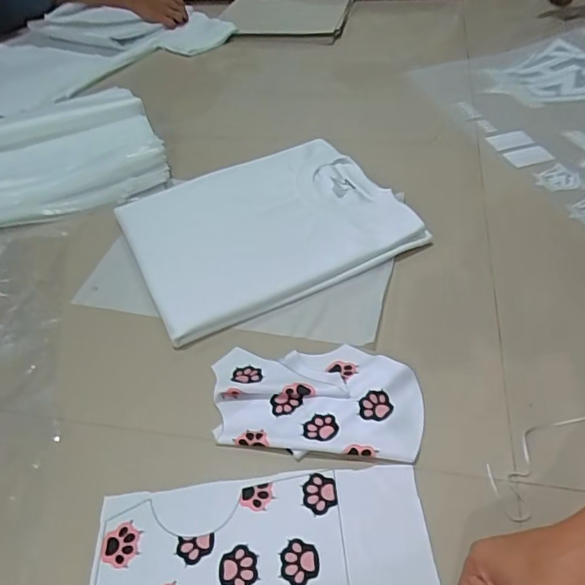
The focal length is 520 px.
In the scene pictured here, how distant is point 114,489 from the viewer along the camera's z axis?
50.3 centimetres

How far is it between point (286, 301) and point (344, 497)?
25.8cm

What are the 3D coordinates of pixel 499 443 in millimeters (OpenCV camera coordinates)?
(202, 147, 509)

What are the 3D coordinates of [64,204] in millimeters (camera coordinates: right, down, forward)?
(-357, -138, 822)

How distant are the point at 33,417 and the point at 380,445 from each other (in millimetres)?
369

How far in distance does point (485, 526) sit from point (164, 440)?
0.32 meters

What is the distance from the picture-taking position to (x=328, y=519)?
469 mm

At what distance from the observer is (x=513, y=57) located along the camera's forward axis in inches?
45.57

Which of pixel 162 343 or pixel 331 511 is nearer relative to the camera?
pixel 331 511

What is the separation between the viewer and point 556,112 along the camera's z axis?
97.5 centimetres

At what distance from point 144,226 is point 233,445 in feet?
1.26

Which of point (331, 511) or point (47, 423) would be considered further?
point (47, 423)

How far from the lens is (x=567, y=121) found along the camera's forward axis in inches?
37.15

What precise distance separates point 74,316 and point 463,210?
580 millimetres

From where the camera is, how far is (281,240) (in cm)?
72.8

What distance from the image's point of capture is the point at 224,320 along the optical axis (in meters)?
0.64

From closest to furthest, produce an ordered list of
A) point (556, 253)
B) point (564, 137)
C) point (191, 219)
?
point (556, 253)
point (191, 219)
point (564, 137)

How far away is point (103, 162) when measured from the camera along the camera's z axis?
87.4cm

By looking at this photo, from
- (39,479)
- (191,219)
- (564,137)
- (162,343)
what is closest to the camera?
(39,479)

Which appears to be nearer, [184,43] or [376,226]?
[376,226]

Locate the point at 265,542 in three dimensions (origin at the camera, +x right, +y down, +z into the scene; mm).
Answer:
(-23, 218, 457)

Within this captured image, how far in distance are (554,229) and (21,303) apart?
724 millimetres

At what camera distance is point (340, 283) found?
67.9 cm
